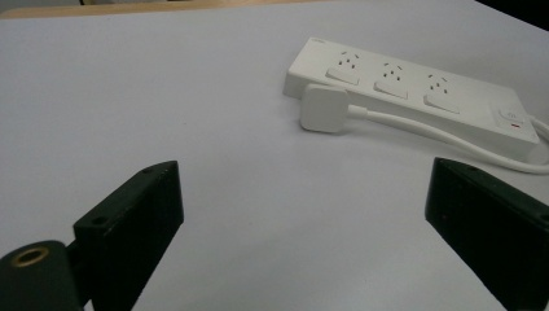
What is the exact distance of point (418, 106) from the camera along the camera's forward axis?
239 millimetres

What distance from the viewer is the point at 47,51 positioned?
282 millimetres

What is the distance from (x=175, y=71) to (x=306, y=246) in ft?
0.702

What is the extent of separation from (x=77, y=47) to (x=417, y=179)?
353 mm

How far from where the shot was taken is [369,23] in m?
0.425

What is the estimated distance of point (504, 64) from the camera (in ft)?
1.234

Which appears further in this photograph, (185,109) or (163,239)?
(185,109)

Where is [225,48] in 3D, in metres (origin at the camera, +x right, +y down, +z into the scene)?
(-0.056, -0.123, 0.323)

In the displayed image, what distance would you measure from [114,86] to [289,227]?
205mm

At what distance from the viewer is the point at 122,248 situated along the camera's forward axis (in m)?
0.063

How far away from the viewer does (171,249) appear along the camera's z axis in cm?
15.7

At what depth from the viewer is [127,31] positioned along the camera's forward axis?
1.073 ft

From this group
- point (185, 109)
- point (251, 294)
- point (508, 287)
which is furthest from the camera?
point (185, 109)

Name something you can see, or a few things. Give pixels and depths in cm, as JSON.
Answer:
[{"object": "strip", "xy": [414, 91], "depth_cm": 25.5}]

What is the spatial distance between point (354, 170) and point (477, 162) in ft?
0.373

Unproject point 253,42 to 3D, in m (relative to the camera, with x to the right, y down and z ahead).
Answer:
(-0.026, -0.139, 0.342)

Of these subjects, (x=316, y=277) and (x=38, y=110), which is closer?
(x=316, y=277)

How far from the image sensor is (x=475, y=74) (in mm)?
347
